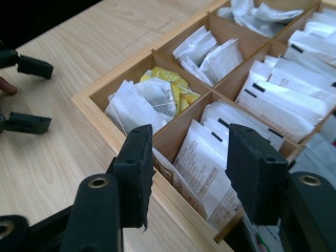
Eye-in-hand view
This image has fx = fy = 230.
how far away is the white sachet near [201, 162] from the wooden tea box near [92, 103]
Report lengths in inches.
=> Somewhere around 3.7 in.
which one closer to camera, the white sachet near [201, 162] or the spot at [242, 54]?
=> The white sachet near [201, 162] is closer to the camera.
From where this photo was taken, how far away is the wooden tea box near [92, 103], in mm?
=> The depth is 177 mm.
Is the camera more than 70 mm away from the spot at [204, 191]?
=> yes
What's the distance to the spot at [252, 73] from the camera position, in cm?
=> That's 17.9 cm.
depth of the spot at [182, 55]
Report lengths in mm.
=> I'd estimate 210 mm.
